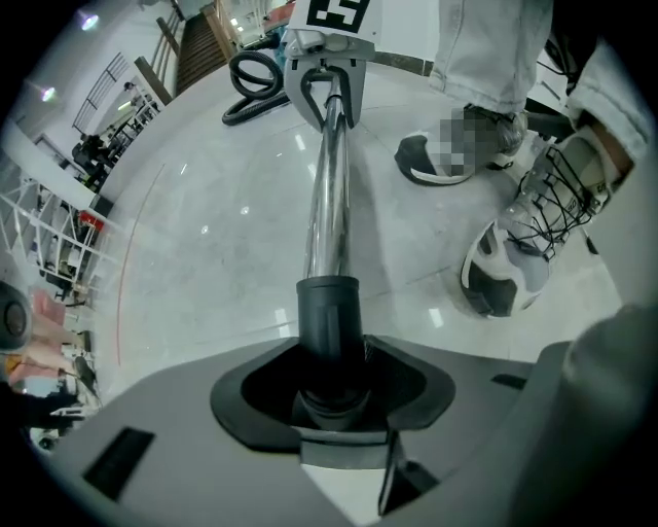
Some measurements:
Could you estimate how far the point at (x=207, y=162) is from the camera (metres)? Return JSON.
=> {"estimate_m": 0.339}
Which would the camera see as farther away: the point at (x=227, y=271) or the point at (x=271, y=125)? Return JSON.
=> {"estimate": "point at (x=271, y=125)"}
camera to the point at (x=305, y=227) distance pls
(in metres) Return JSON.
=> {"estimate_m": 0.198}
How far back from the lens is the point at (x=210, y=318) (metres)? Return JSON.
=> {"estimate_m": 0.176}
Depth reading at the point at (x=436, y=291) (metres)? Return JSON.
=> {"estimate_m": 0.147}
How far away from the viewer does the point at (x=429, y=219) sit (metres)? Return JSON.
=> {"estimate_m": 0.176}
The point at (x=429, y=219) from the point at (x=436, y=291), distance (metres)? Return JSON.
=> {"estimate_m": 0.092}
